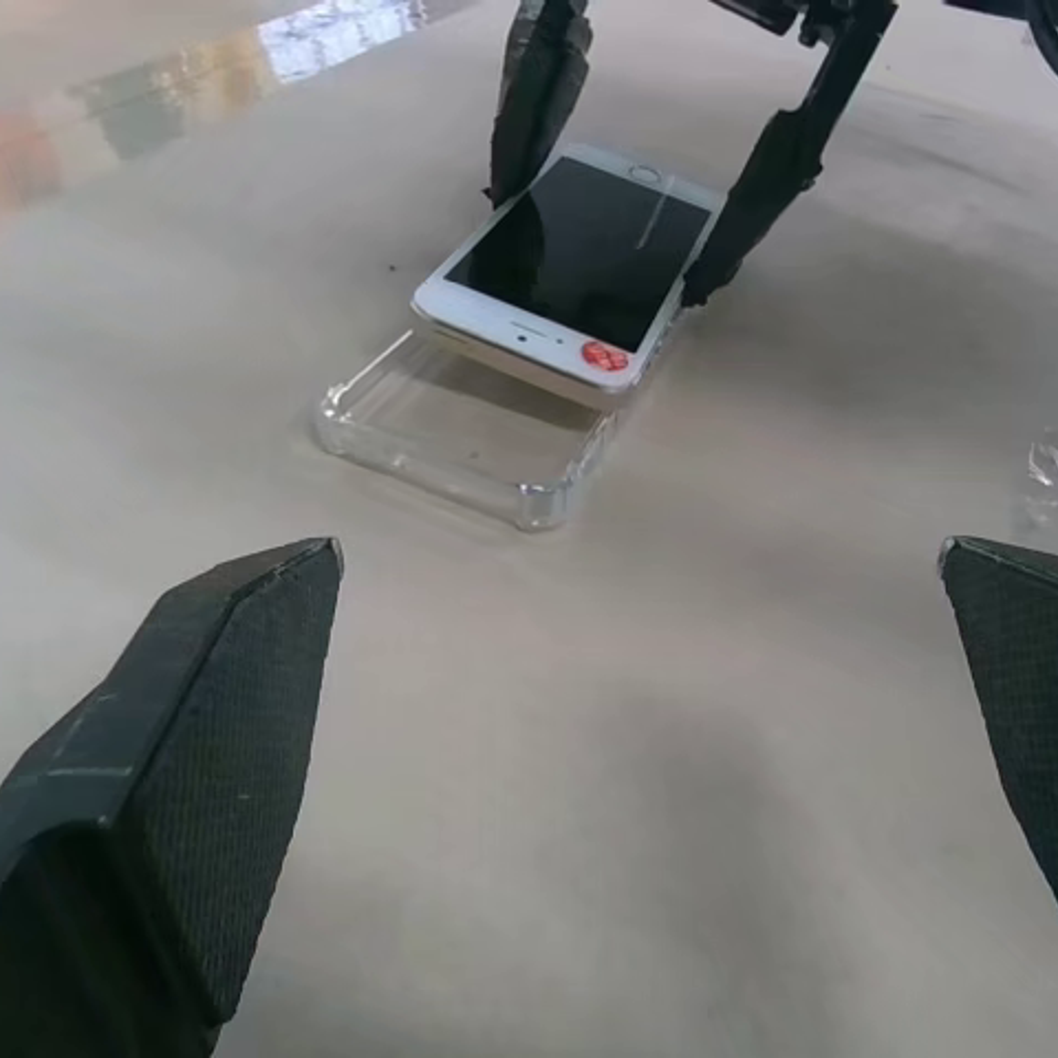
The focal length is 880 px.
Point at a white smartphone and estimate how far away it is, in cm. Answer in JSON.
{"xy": [558, 296], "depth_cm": 20.9}
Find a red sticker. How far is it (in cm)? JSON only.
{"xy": [598, 353], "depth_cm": 19.5}
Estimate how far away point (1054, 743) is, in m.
0.077
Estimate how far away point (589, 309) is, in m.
0.207
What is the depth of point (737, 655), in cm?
14.9
